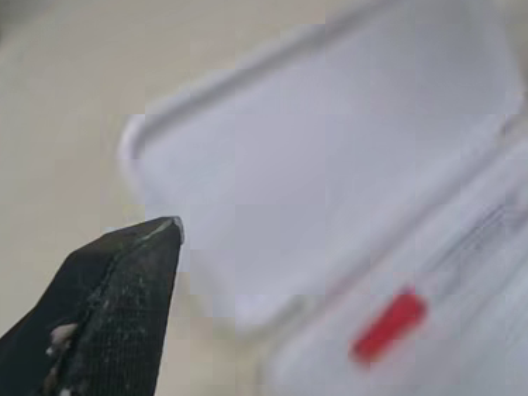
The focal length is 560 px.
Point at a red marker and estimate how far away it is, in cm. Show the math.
Location: (442, 279)
Edge pixels: (440, 252), (467, 281)
Apparent size = sqrt((467 - 440)**2 + (281 - 252)**2) = 40 px
Actual size ~ 1.7 cm
Distance from the camera = focal length * actual size / apparent size = 560 * 1.7 / 40 = 23.8 cm
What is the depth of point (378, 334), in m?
0.220
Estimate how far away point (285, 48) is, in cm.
21.2
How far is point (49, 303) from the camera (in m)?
0.068
